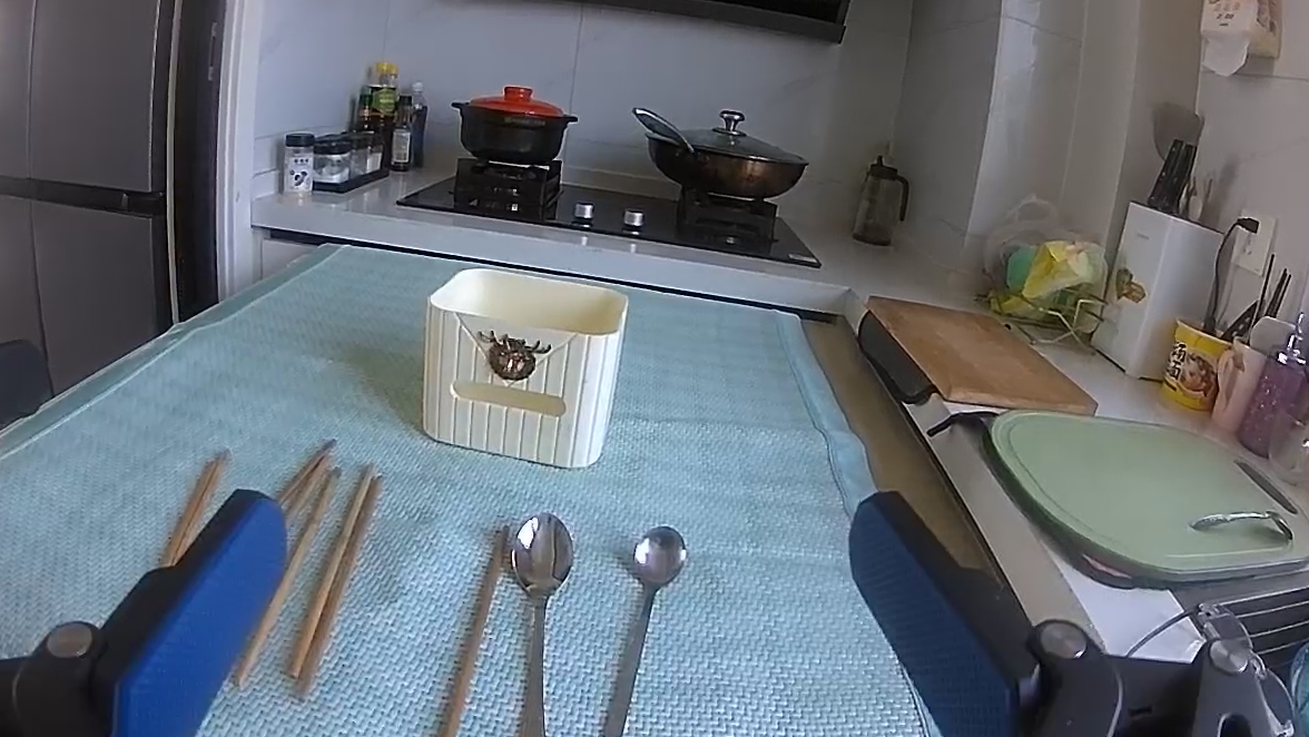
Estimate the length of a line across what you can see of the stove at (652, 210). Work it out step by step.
Actual size ~ 72.5 cm
Endpoints: (444, 179), (795, 232)
Apparent size = sqrt((795 - 444)**2 + (232 - 179)**2) = 355 px
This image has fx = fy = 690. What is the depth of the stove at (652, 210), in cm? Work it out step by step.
Distance = focal length * actual size / apparent size = 690 * 72.5 / 355 = 140.9 cm
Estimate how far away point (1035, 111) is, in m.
0.970
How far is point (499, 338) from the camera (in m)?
0.548
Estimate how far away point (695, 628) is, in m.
0.403
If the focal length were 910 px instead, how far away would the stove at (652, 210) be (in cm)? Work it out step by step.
Distance = focal length * actual size / apparent size = 910 * 72.5 / 355 = 185.8 cm
